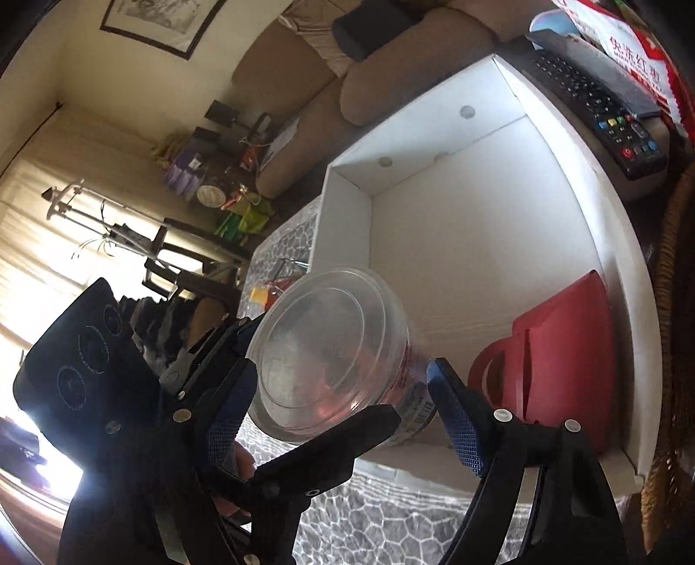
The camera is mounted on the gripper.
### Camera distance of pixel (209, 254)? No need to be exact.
1.7 m.

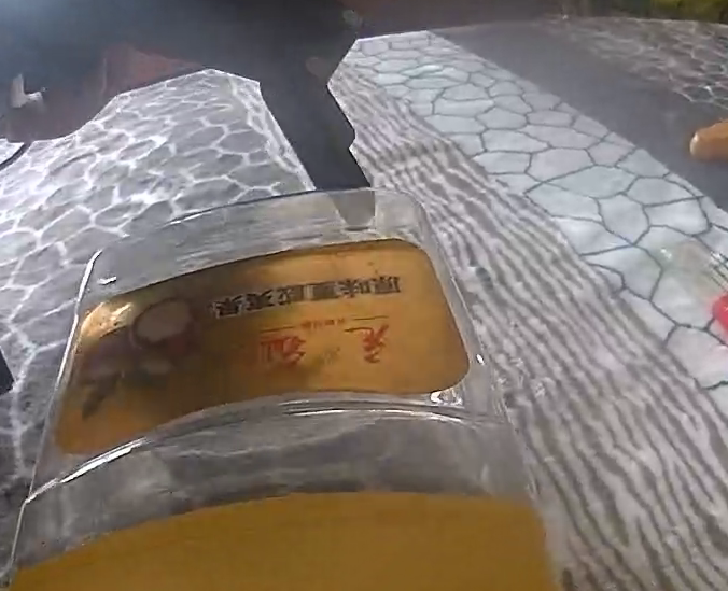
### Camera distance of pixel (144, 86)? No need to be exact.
0.5 m.

